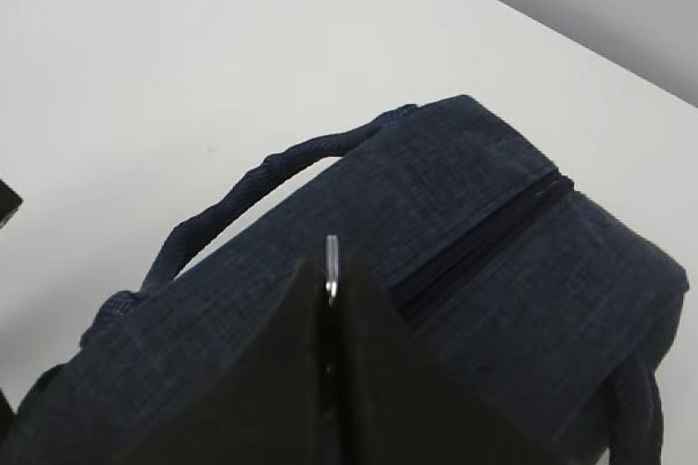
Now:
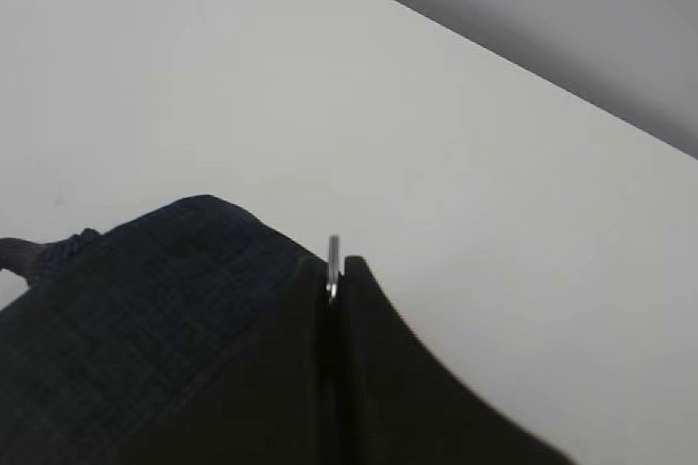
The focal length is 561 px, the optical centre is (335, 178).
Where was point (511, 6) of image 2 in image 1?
[603, 3]
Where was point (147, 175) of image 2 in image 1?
[280, 133]
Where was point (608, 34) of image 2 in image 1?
[694, 30]
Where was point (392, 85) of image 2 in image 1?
[492, 68]
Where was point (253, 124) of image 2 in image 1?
[369, 95]
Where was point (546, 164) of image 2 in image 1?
[634, 140]
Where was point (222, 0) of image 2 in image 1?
out of view
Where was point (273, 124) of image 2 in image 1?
[386, 96]
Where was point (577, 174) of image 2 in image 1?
[662, 150]
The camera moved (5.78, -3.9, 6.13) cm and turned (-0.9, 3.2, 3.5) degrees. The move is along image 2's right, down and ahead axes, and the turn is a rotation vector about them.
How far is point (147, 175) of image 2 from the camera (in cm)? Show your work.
In image 1: (280, 133)
Lens distortion: small
Corrected for the turn = (280, 133) rotated by (0.9, -3.2, -3.5) degrees = (245, 128)
Disparity in x = 245 − 147 = 98 px
Pixels from centre = 245 − 335 = -90 px
Depth = (focal length × move right − pixels from centre × move ahead) ÷ disparity = (561 × 5.78 − (-90) × 6.13) ÷ 98 = (3242.58 − (-551.7)) ÷ 98 = 3794.28 ÷ 98 = 38.7 cm
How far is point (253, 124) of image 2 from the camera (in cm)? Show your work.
In image 1: (369, 95)
Lens distortion: small
Corrected for the turn = (369, 95) rotated by (0.9, -3.2, -3.5) degrees = (332, 85)
Disparity in x = 332 − 253 = 79 px
Pixels from centre = 332 − 335 = -3 px
Depth = (focal length × move right − pixels from centre × move ahead) ÷ disparity = (561 × 5.78 − (-3) × 6.13) ÷ 79 = (3242.58 − (-18.39)) ÷ 79 = 3260.97 ÷ 79 = 41.3 cm
